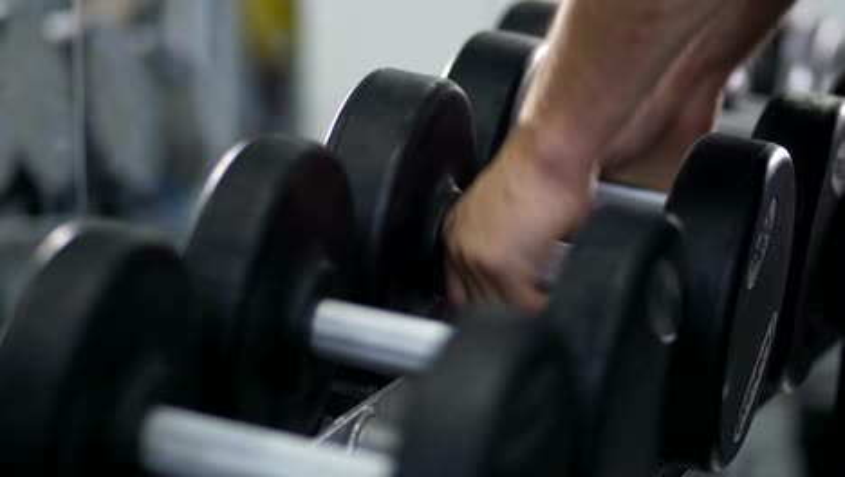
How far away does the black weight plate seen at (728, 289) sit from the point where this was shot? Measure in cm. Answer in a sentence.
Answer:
The range from the camera to the black weight plate seen at (728, 289) is 131.5 centimeters.
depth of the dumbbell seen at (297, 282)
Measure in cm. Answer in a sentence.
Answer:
The dumbbell seen at (297, 282) lies at roughly 126.8 centimeters from the camera.
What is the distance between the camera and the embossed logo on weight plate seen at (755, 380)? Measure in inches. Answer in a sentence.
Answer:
The distance between the lens and the embossed logo on weight plate seen at (755, 380) is 55.8 inches.
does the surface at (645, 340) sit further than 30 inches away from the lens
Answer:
Yes.
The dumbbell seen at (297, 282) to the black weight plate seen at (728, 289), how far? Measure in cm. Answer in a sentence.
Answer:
The vector from the dumbbell seen at (297, 282) to the black weight plate seen at (728, 289) has a length of 24.5 centimeters.
